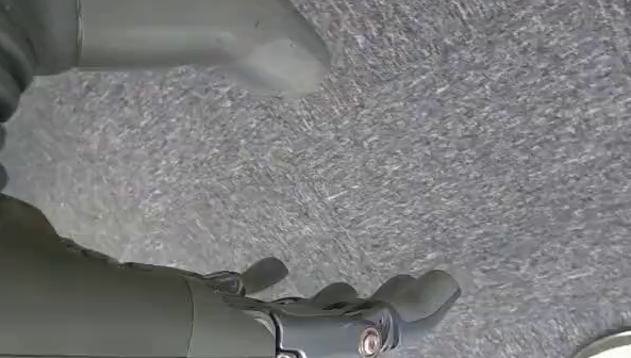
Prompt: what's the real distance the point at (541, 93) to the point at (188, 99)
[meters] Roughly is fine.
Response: 0.61

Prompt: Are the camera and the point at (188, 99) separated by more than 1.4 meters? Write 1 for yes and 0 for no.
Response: 0

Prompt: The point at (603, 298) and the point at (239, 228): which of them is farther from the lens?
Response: point at (239, 228)

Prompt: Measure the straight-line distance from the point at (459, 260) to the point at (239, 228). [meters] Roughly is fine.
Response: 0.47

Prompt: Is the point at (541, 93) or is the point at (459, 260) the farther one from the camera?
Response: point at (459, 260)

